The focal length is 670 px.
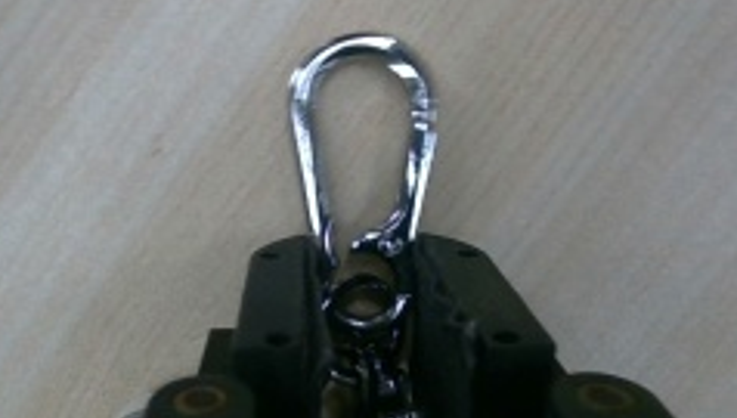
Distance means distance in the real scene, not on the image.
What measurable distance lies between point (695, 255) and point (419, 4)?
0.06 meters

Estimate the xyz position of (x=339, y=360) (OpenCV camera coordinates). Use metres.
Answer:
(-0.004, 0.020, 0.087)

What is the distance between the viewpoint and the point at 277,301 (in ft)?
0.24

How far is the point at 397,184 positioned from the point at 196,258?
3.4 cm

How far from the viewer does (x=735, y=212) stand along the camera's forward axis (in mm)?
112

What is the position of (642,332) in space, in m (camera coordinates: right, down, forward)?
(0.045, 0.020, 0.113)

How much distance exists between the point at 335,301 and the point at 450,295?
18 millimetres

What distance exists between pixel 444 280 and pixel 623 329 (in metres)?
0.05

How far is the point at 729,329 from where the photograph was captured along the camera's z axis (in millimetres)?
114

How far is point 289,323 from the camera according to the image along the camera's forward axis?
7.0cm

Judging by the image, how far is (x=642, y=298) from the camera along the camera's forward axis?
0.11m

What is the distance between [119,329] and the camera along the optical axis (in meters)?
0.10

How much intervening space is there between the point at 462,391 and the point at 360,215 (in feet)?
0.10

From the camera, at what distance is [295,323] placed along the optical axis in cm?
7.0

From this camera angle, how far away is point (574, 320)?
0.366ft

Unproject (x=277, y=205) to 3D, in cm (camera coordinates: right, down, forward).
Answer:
(-1.5, 0.0, 10.5)

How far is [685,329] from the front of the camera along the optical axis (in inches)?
4.47
